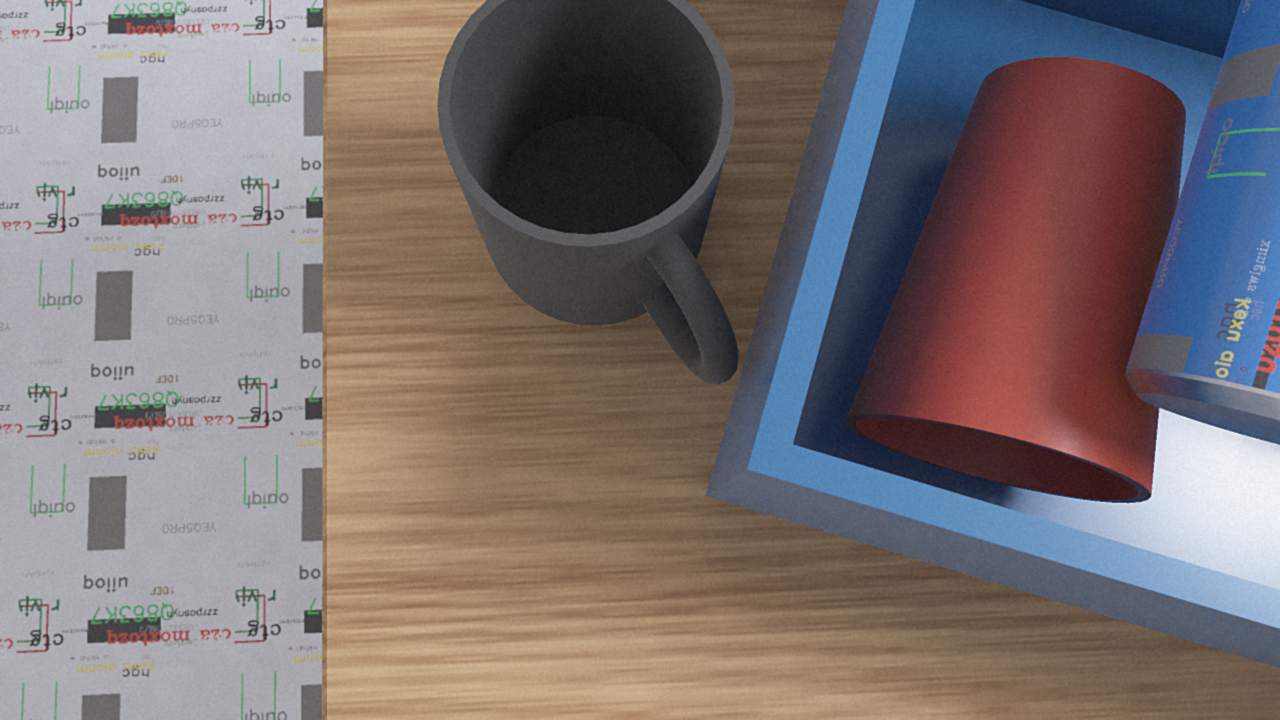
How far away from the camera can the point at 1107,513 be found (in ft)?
1.206

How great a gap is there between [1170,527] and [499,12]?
258mm

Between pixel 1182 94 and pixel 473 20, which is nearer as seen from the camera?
pixel 473 20

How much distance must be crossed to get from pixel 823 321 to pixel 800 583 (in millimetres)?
135

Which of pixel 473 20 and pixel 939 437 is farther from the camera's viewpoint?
pixel 939 437

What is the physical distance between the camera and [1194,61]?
0.393m

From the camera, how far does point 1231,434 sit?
0.373 m

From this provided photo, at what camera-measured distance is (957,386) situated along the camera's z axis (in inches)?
11.66

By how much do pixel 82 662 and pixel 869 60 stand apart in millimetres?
1029

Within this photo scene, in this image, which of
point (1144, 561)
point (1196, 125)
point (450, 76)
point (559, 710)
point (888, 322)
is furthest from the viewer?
point (1196, 125)

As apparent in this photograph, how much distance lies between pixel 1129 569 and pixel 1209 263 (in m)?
0.071

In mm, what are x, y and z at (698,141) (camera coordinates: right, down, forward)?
(17, -65, 345)

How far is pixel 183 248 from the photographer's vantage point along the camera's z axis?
1122mm

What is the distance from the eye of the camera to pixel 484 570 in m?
0.364

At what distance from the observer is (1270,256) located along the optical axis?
0.821 feet

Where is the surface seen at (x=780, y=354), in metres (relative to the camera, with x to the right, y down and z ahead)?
(0.031, -0.001, 0.255)

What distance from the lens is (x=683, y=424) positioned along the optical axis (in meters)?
0.373
